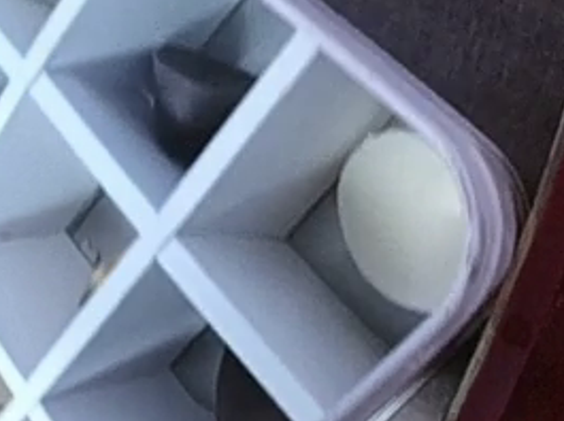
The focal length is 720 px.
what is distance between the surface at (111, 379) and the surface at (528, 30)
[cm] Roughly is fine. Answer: 11 cm.
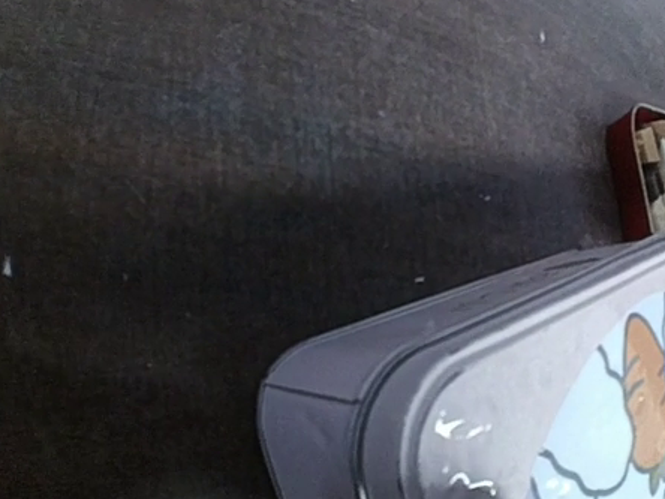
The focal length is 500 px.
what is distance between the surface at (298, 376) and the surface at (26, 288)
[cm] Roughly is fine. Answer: 7 cm.
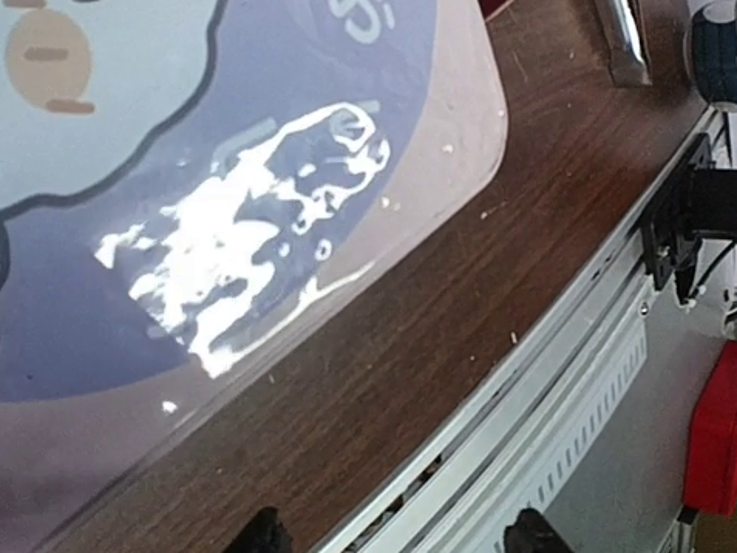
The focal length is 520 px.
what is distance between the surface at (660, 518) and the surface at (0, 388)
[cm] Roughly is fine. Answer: 66 cm.
